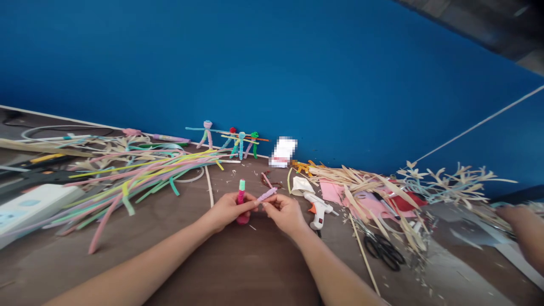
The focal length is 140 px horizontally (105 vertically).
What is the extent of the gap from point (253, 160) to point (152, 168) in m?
0.292

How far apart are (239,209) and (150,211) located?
7.81 inches

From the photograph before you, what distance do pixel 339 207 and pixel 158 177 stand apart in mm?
515

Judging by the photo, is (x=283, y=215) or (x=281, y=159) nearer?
(x=283, y=215)

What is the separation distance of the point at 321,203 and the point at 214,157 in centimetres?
37.7

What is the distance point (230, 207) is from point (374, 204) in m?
0.503

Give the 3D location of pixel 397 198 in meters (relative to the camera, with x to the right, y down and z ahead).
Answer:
(0.451, 0.238, 0.522)

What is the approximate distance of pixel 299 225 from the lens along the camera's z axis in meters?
0.262

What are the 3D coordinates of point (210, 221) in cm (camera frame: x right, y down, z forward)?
(-11.8, 16.1, 23.7)

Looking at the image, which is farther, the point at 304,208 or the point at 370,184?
the point at 370,184

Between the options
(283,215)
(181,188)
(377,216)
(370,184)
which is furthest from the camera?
(370,184)

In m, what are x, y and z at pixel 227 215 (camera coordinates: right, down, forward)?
(-0.094, 0.156, 0.251)

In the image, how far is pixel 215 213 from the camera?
0.812ft

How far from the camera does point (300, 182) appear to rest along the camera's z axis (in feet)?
1.506

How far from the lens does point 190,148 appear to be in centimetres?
49.1

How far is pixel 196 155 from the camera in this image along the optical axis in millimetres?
421

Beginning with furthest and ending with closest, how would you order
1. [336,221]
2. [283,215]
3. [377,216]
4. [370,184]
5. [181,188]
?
[370,184]
[377,216]
[336,221]
[181,188]
[283,215]

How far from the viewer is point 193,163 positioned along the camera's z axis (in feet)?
1.282

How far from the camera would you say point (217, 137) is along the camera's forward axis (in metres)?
0.479

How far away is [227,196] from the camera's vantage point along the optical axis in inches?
11.29

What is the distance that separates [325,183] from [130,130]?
0.711 metres

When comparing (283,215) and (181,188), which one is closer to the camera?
(283,215)

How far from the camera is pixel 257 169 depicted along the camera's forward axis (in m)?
0.496
